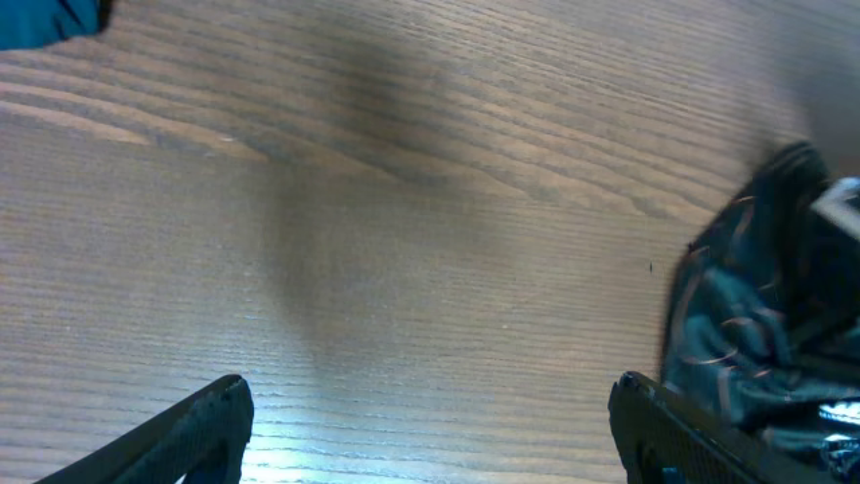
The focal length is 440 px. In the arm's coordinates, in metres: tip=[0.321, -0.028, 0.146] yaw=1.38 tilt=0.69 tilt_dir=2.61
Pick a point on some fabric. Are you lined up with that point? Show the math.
Fabric: at (40, 22)
Where the gripper would land if lowered vertically: (355, 351)
Error right in the image ≈ -0.164 m
Error up in the image ≈ 0.161 m
Image right, in the arm's axes = (cos(yaw), sin(yaw)) = (cos(1.38), sin(1.38)) = (0.190, 0.982)
Image up, in the arm's axes = (-sin(yaw), cos(yaw)) = (-0.982, 0.190)
Move = error right × image right + error up × image up = -0.164 × (0.190, 0.982) + 0.161 × (-0.982, 0.190) = (-0.189, -0.130) m
New position = tip + move = (0.321, -0.028) + (-0.189, -0.130) = (0.132, -0.158) m
Distance to move = √((-0.189)² + (-0.130)²) = 0.229 m
Lined up (within 0.02 m)? 0.229 ≥ 0.02, so no
